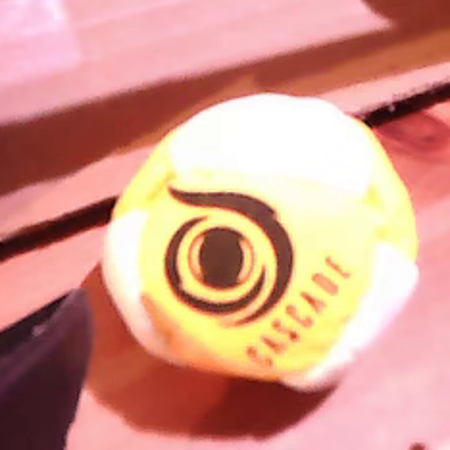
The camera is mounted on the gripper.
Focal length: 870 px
Ignore everything else; how wide is the footbag near [256, 241]?
It measures about 2 in.
depth from camera for the footbag near [256, 241]
Depth: 6 in.
